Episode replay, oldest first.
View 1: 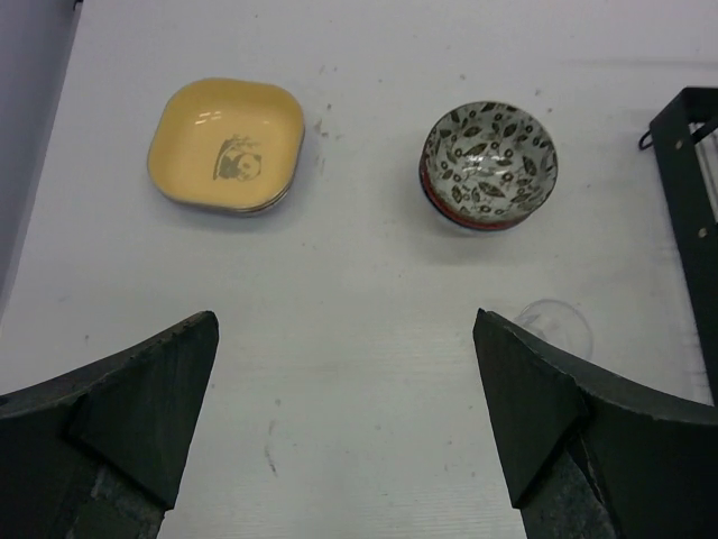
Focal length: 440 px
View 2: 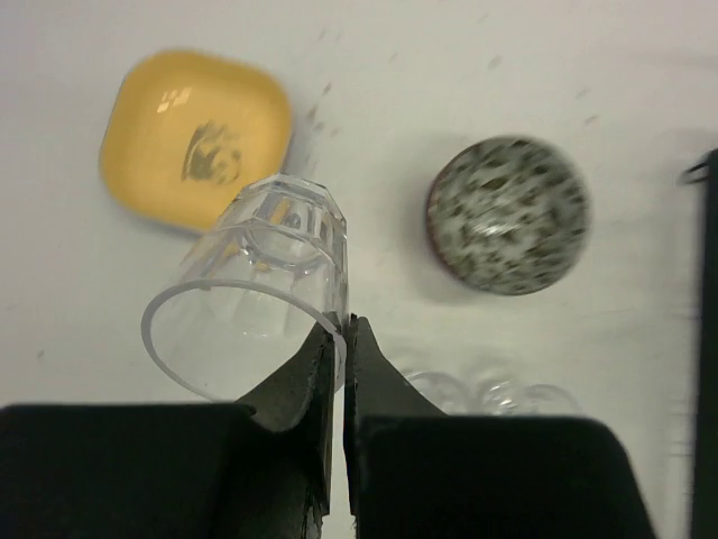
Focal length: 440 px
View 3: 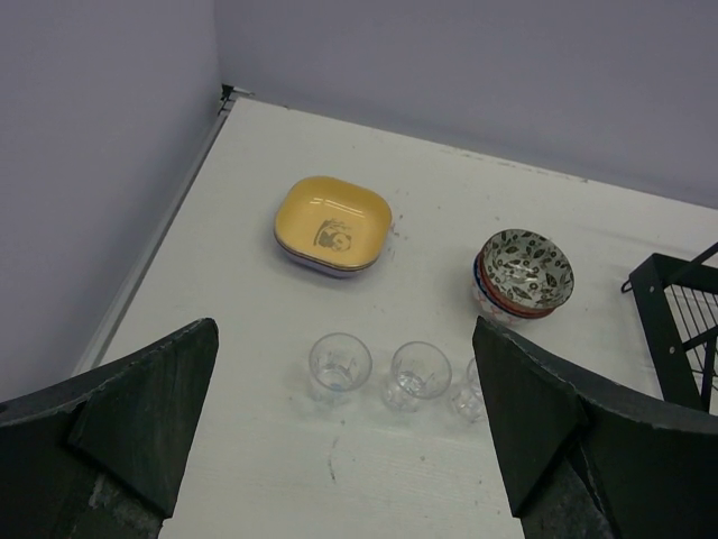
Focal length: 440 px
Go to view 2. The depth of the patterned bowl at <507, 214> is 36.6 centimetres.
